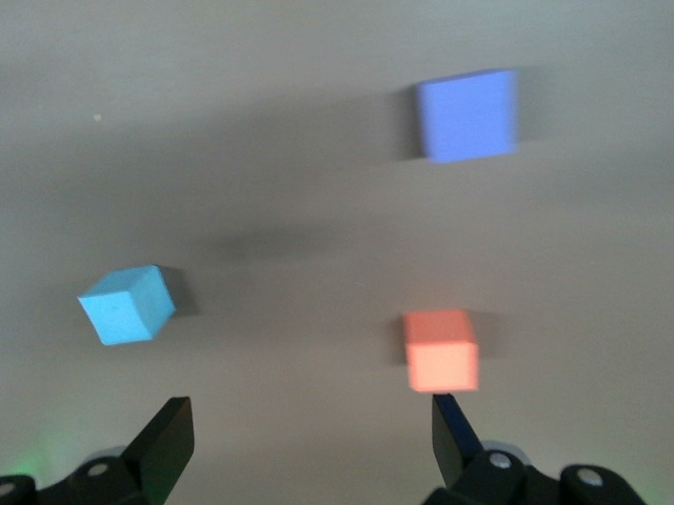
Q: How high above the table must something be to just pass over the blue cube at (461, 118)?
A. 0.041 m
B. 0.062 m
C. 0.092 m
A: B.
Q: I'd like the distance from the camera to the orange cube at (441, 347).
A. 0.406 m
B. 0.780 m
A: A.
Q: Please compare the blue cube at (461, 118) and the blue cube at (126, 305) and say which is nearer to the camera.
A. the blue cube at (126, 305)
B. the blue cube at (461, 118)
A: B.
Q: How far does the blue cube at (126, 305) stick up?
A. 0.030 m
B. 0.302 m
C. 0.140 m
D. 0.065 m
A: D.
